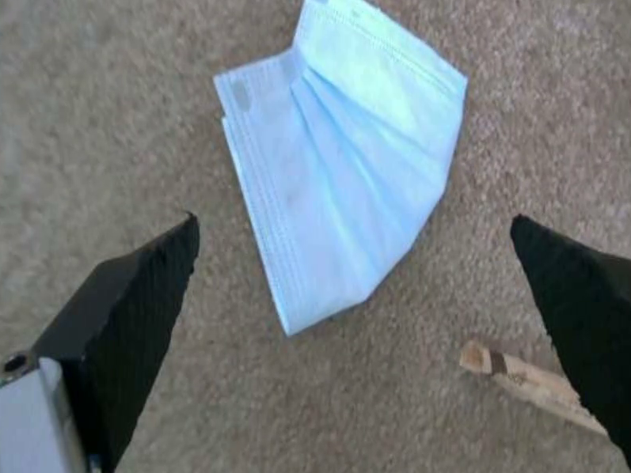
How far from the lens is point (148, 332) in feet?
0.305

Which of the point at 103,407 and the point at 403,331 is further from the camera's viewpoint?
the point at 403,331

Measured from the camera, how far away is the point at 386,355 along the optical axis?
17.7 cm

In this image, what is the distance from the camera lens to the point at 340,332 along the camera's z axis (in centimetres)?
17.6

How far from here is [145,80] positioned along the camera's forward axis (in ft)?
0.601

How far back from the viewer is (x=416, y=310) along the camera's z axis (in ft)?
0.589

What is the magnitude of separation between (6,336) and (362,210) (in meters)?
0.158

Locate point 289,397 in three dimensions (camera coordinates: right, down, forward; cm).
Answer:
(-1.2, 5.4, 17.2)

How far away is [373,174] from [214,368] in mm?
97

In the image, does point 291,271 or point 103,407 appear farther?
point 291,271

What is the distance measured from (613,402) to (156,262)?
11.0 centimetres

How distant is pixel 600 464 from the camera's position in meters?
0.178

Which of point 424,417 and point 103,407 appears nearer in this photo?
point 103,407

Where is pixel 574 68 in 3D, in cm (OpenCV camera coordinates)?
(13.9, -6.8, 19.9)

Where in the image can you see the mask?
[341,185]

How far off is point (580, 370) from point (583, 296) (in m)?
0.014

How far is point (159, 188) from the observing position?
179 millimetres

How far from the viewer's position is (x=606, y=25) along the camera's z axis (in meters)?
0.204
